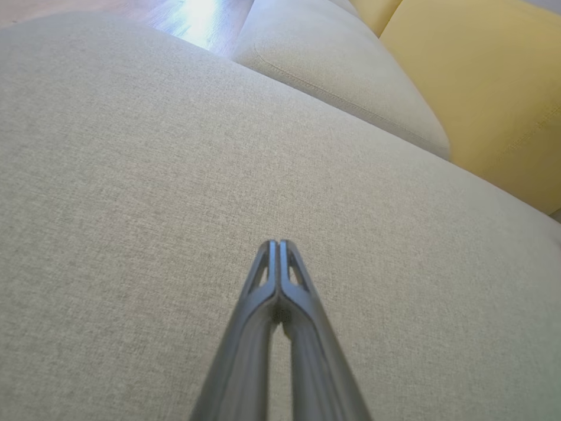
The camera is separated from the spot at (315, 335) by 6.5 centimetres.
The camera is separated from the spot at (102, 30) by 32.7 centimetres.
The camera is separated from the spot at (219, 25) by 163.0 centimetres.
